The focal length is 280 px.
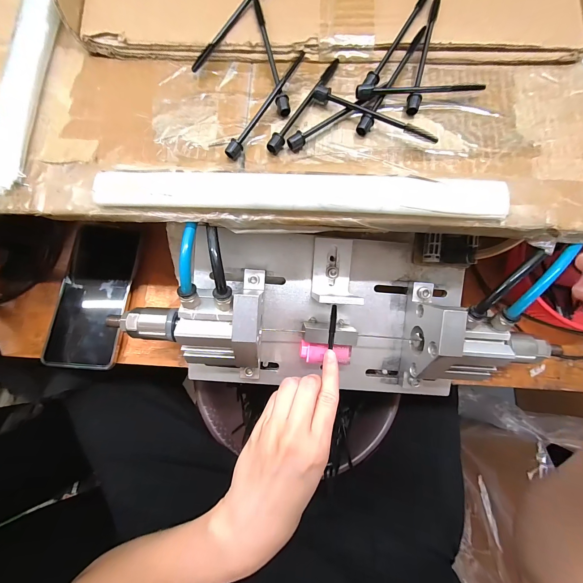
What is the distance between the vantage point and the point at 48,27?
0.763 feet

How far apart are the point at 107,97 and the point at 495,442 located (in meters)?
0.916

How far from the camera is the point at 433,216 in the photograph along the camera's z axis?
0.659 ft

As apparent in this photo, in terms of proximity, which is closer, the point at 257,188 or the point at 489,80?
the point at 257,188

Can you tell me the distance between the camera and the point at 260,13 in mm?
224

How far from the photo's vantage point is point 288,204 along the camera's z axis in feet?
0.646

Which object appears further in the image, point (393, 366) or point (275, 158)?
point (393, 366)

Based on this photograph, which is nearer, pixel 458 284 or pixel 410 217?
pixel 410 217

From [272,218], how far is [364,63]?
15.7 cm

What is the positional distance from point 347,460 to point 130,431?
326 millimetres

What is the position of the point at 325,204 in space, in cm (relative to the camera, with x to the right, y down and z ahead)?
(2.4, -6.1, 19.4)

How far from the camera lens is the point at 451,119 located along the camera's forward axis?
21.9cm

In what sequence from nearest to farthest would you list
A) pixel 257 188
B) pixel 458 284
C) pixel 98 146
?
pixel 257 188 < pixel 98 146 < pixel 458 284

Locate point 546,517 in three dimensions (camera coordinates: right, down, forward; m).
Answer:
(0.186, 0.165, 0.202)

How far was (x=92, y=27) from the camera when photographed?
0.231m

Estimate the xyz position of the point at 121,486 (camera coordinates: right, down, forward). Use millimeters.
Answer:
(-226, 259, 368)

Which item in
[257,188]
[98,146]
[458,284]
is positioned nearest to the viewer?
[257,188]

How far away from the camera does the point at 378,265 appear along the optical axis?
285 millimetres

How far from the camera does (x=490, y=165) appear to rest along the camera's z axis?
0.688 ft

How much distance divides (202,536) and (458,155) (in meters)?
0.347

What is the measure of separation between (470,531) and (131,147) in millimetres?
1013

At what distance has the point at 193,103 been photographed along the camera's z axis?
22.6cm

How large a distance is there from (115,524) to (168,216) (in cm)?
41.5
